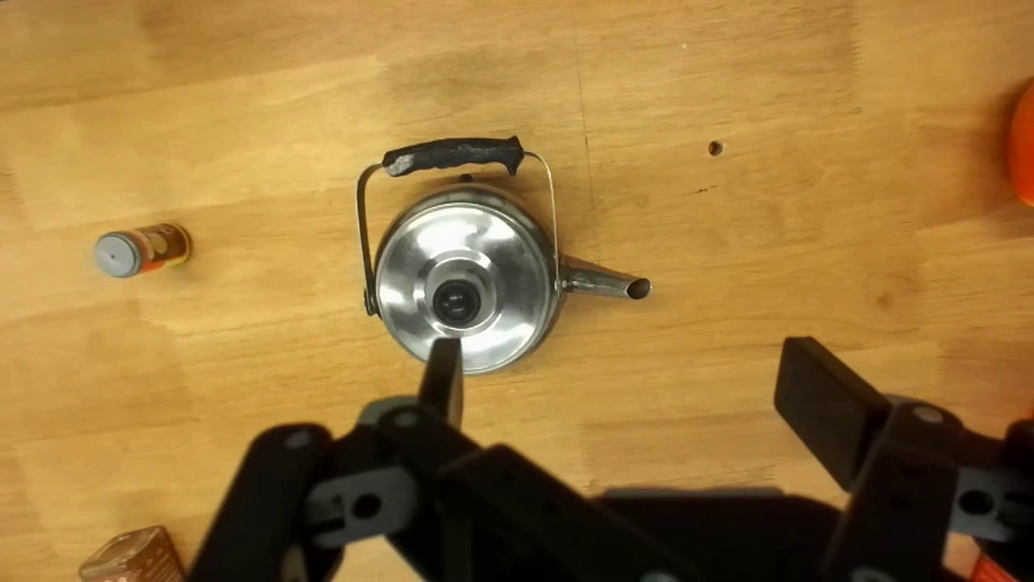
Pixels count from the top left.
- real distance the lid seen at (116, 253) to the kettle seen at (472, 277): 22.0 cm
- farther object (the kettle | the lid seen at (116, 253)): The lid
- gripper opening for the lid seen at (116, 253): 2.7 cm
